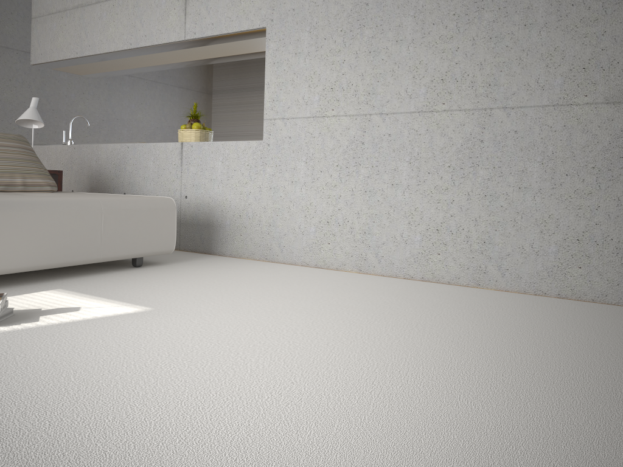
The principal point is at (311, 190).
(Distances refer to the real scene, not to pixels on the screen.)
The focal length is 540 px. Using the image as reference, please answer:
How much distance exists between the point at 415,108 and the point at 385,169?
49cm

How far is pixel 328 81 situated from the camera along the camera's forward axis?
165 inches

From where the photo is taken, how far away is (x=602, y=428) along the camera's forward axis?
1.49 m

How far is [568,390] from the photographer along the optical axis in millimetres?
1773

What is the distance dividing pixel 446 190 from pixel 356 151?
2.48ft

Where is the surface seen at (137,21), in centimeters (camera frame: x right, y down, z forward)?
(-173, -168, 535)

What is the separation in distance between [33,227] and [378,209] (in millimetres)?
2280

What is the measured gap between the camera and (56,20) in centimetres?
606

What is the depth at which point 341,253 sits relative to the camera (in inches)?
162

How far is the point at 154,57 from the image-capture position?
5.74m

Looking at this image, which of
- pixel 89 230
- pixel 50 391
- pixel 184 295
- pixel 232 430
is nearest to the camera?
pixel 232 430

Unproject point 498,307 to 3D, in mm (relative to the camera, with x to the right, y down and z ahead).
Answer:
(1034, 650, 2974)

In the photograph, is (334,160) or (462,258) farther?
(334,160)

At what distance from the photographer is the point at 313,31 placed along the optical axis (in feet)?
14.0

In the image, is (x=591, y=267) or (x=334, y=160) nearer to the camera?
(x=591, y=267)

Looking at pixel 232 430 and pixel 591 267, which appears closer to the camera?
pixel 232 430

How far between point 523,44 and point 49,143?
6.46 meters

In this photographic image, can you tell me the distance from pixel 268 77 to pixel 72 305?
2481 millimetres

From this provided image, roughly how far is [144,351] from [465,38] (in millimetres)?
2824

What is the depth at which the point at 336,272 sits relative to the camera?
4.04 m

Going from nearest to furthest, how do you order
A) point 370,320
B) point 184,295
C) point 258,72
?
1. point 370,320
2. point 184,295
3. point 258,72

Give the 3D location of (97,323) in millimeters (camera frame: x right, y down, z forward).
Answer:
(-963, 598, 2422)

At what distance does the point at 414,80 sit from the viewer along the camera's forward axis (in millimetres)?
3817
